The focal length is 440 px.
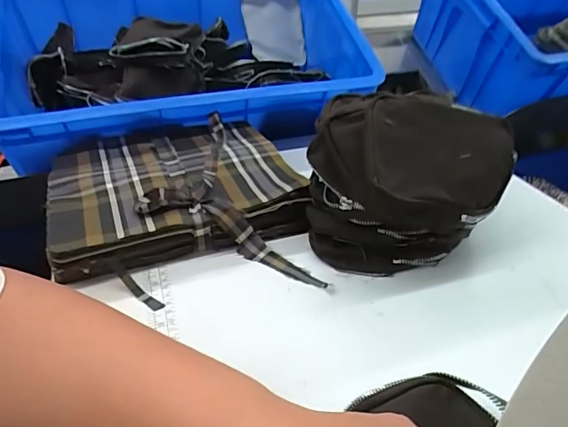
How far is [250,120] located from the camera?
2.058ft

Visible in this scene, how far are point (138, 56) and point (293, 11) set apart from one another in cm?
36.9

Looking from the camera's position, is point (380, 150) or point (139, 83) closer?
point (380, 150)

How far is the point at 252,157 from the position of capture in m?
0.518

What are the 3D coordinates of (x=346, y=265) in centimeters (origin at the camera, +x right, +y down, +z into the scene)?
(5.8, 4.8, 41.1)

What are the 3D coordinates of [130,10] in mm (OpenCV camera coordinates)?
(-263, -348, 763)

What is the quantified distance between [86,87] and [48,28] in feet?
0.558

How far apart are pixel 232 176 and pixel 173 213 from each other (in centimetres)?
8.8

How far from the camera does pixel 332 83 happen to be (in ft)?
2.047

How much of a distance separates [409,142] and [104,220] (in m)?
0.291

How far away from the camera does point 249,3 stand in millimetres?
838

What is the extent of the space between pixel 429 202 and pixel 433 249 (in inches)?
2.32

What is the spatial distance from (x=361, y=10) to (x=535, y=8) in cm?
42.9

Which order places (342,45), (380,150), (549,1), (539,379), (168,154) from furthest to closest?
(549,1) > (342,45) > (168,154) > (380,150) > (539,379)

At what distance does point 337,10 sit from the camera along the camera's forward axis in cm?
74.0

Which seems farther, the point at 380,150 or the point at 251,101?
the point at 251,101

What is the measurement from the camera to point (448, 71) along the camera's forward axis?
3.301ft

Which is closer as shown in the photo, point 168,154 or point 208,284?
point 208,284

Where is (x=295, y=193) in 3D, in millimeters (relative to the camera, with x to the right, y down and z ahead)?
(11, -20, 445)

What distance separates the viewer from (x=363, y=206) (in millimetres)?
398

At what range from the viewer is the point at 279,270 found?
41.3 cm

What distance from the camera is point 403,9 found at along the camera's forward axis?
1.174m

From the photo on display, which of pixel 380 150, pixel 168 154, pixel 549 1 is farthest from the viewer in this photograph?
pixel 549 1
